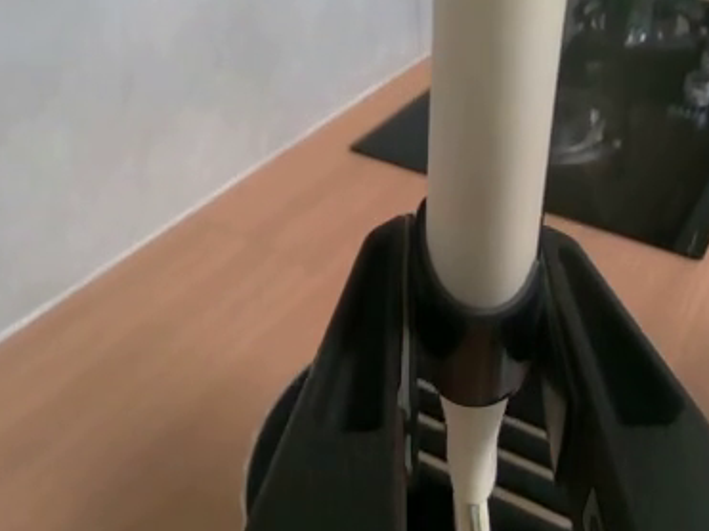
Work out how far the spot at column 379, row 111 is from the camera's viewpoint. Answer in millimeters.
The estimated depth of the spot at column 379, row 111 from the camera is 862 millimeters.
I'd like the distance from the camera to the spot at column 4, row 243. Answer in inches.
Looking through the camera, the spot at column 4, row 243 is about 22.5 inches away.
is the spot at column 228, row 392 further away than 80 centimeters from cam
no
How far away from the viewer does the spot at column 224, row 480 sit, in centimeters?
From the lens, the spot at column 224, row 480 is about 43.5 centimeters away.
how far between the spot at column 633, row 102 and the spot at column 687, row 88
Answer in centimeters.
Going straight from the spot at column 633, row 102 to the spot at column 687, row 88 covers 7.3 centimeters.
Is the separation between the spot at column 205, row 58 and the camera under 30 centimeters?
no
